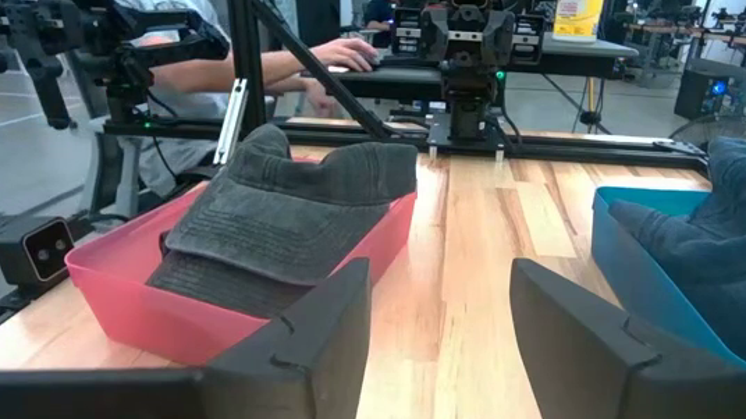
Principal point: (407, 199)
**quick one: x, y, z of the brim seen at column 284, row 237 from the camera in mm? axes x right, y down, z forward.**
(-84, 26, 321)

